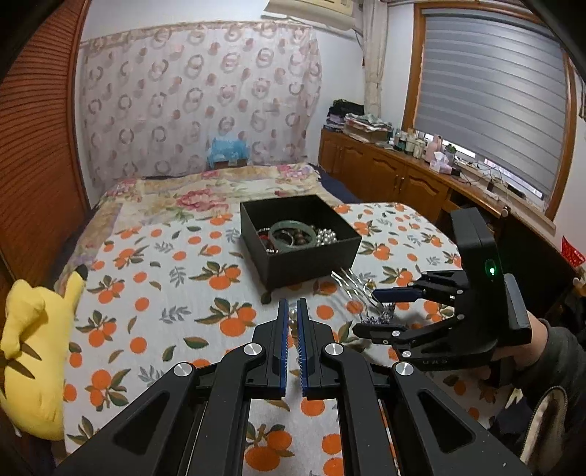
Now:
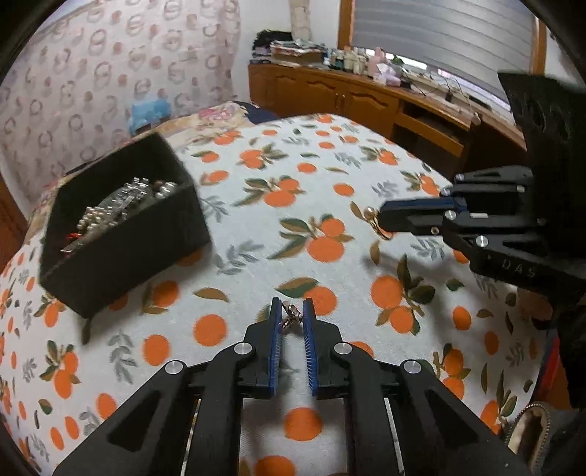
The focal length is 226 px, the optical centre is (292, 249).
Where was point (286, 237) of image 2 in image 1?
[386, 274]
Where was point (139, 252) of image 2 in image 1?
[325, 261]
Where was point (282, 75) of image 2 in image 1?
[352, 147]
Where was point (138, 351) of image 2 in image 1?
[313, 311]
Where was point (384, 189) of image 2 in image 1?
[432, 260]
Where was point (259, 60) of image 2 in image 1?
[332, 127]
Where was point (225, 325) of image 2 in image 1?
[362, 305]
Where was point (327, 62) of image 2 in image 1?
[391, 142]
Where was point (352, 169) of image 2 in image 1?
[416, 246]
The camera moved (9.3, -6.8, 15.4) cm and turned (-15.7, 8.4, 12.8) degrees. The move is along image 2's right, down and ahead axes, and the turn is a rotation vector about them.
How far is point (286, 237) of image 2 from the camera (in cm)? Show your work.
In image 1: (386, 274)
Lens distortion: too large to triangulate
Depth by eye ≈ 17.2 cm
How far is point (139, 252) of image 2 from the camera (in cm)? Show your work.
In image 1: (325, 261)
Lens distortion: too large to triangulate
Depth by eye ≈ 12.1 cm
